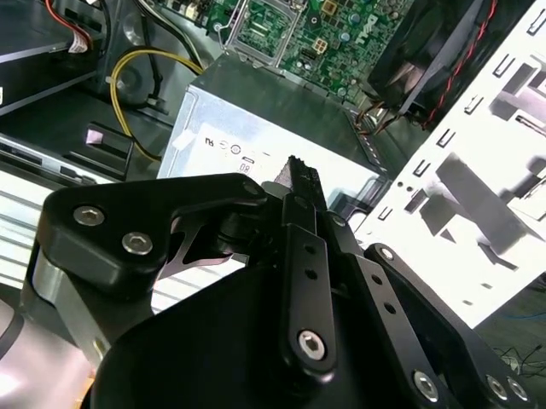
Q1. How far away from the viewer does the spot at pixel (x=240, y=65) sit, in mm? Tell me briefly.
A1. 295 mm.

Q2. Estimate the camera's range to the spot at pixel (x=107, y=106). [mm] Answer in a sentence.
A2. That's 336 mm.

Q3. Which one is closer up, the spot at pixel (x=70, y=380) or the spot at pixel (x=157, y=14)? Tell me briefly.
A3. Closer: the spot at pixel (x=157, y=14)

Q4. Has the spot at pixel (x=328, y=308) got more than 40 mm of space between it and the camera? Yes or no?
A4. Yes

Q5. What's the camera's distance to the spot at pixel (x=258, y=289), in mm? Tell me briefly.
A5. Looks like 84 mm.

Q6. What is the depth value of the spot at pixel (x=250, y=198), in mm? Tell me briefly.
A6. 117 mm from the camera.

